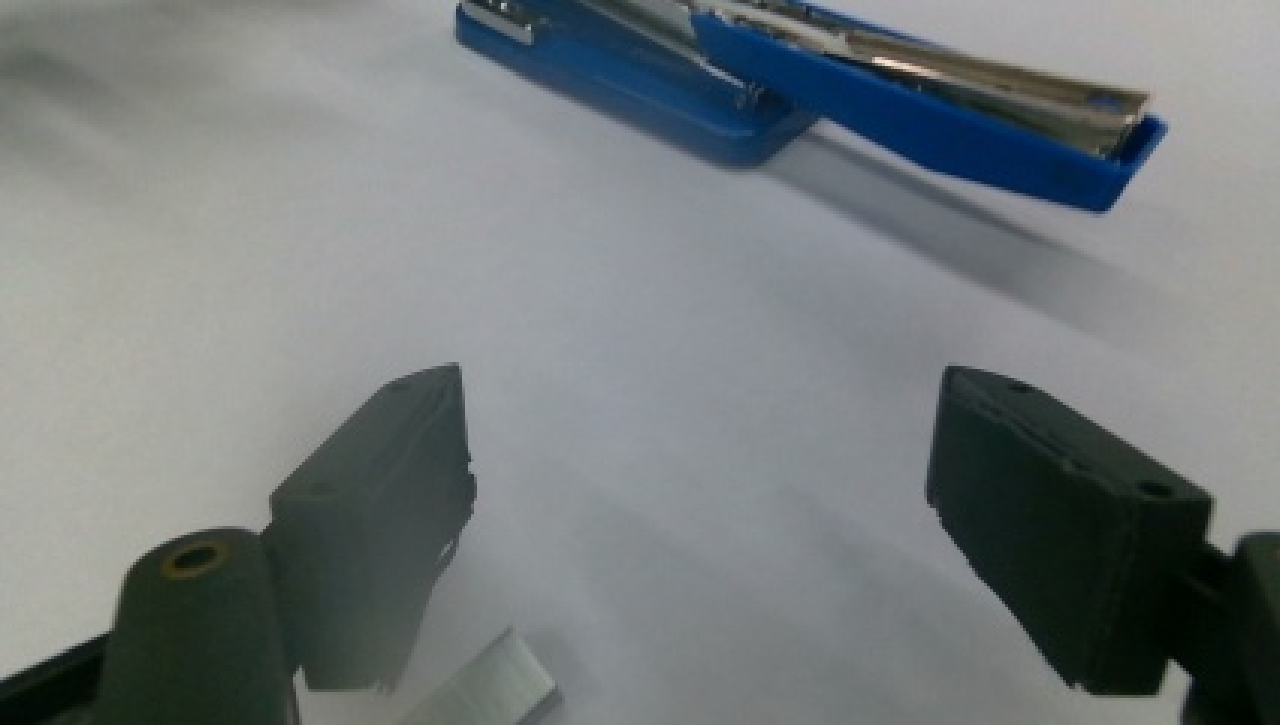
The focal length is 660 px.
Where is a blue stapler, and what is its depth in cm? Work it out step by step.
Position in the image: (723, 70)
Edges: (462, 44), (1162, 133)
Apparent size = sqrt((1162 - 462)^2 + (133 - 44)^2) = 706 px
Real size ≈ 20.7 cm
Distance = focal length * real size / apparent size = 660 * 20.7 / 706 = 19.4 cm
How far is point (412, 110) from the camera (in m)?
0.21
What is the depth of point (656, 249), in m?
0.17
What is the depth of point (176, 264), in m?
0.17
